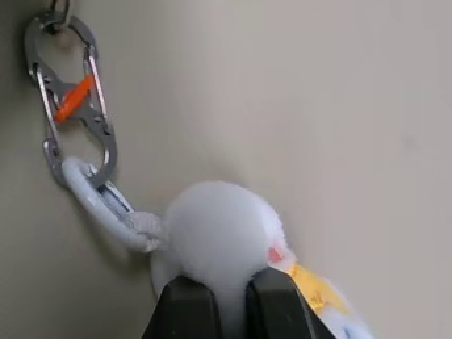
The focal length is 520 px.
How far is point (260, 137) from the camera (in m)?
0.133
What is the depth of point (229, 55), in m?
0.126
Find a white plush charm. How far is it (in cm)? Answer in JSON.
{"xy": [224, 233], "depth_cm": 9.1}
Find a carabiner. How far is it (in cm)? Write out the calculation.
Position in the image: (87, 104)
Edge pixels: (43, 105), (102, 93)
Size in the image = sqrt((102 - 43)^2 + (105 - 93)^2) = 60 px
True size ≈ 1.2 cm
Depth = focal length * true size / size in the image = 520 * 1.2 / 60 = 10.4 cm
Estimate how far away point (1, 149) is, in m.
0.095
